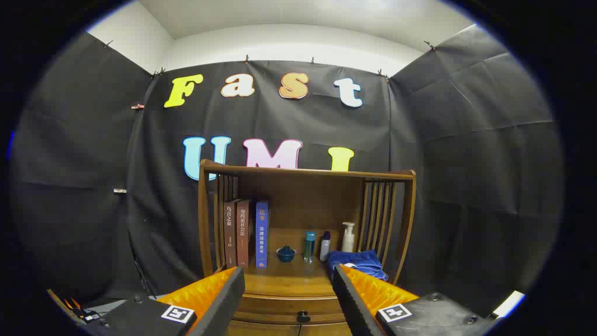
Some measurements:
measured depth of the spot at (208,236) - 415 mm.
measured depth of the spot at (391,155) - 1198 mm.
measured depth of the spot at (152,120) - 1061 mm.
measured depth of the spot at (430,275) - 691 mm.
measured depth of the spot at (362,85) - 1306 mm.
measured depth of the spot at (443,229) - 731 mm.
